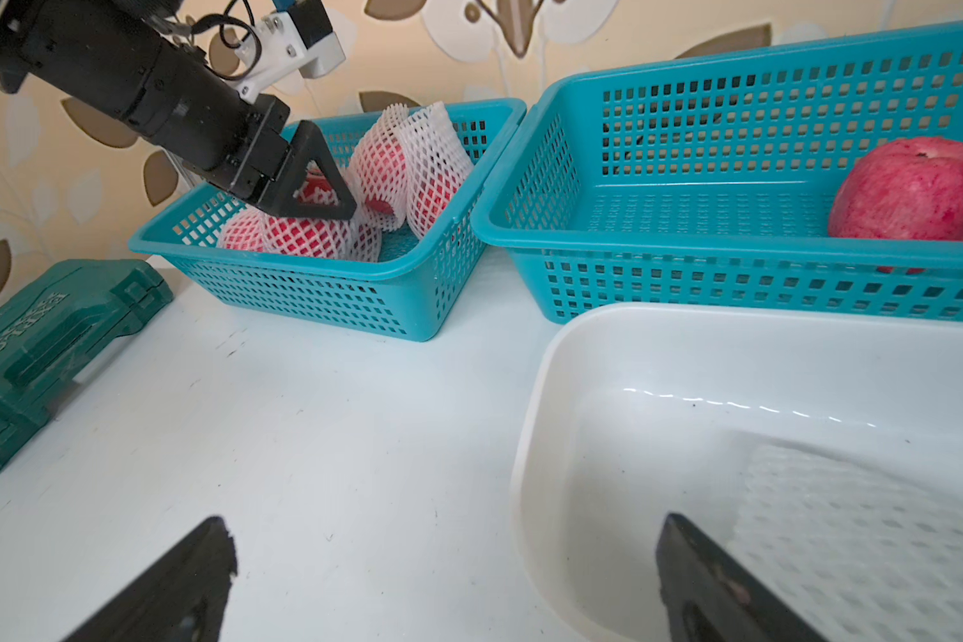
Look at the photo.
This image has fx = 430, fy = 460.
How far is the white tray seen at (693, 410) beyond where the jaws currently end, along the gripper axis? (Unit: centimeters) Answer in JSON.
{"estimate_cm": 14.3}
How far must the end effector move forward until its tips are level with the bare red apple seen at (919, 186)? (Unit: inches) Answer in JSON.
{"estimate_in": 7.7}
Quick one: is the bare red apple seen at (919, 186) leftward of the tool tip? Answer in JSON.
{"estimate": false}
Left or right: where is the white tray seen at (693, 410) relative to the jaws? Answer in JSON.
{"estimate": "right"}
